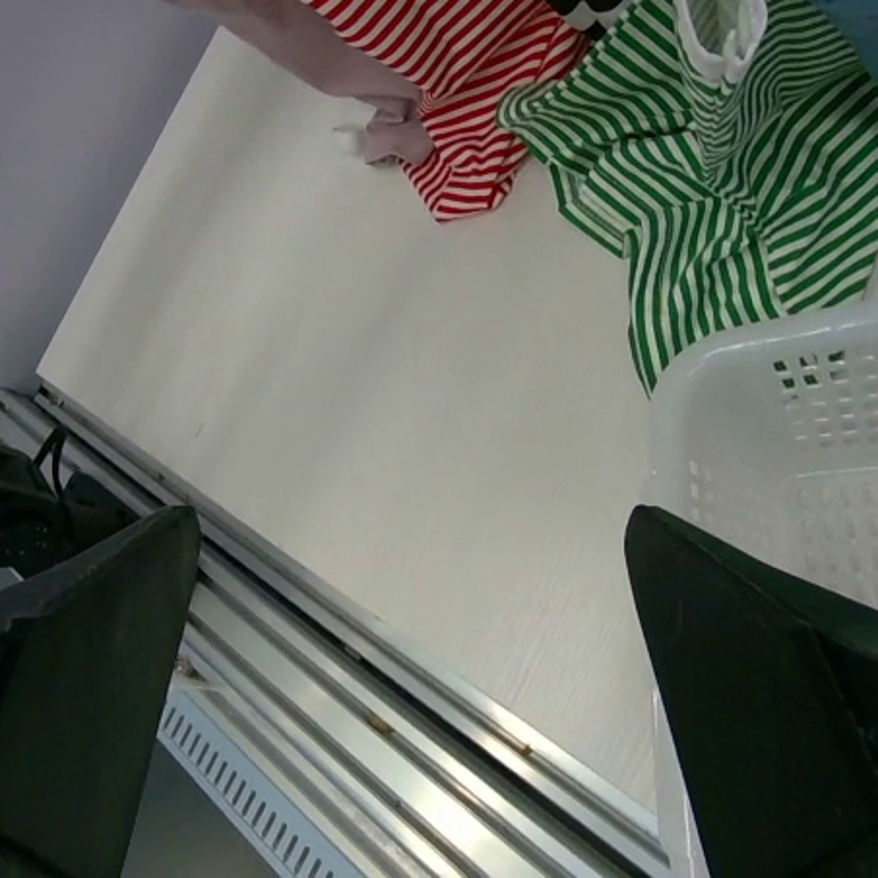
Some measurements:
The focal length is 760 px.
Relative to the jaws, the side-to-side position of the white basket at [847, 442] is 0.204 metres to the right.
Relative to the jaws, the side-to-side position of the green-and-white striped garment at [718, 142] is 0.127 metres to the right.
Moving straight along its axis, the tool tip reaches the level of the green-and-white striped garment after 0.208 metres.
The remaining forward travel before the fingers are even with the white basket at [847, 442] is 0.138 metres.
